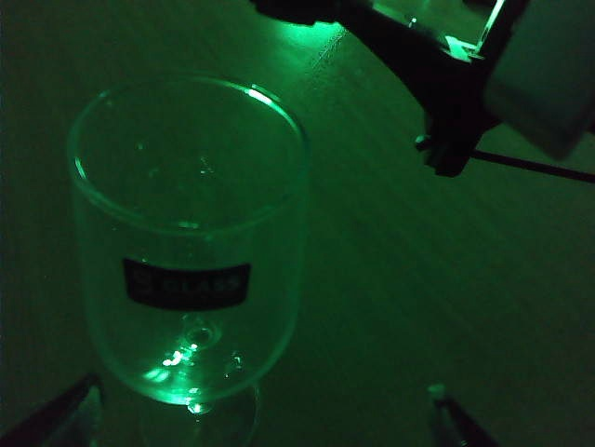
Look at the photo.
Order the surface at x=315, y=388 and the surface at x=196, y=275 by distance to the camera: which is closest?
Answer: the surface at x=196, y=275
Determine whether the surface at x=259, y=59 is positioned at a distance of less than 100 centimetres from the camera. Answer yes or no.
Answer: yes
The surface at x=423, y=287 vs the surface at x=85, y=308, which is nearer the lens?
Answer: the surface at x=85, y=308
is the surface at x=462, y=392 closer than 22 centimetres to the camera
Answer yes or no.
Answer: no
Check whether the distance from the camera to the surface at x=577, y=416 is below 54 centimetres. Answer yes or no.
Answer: yes
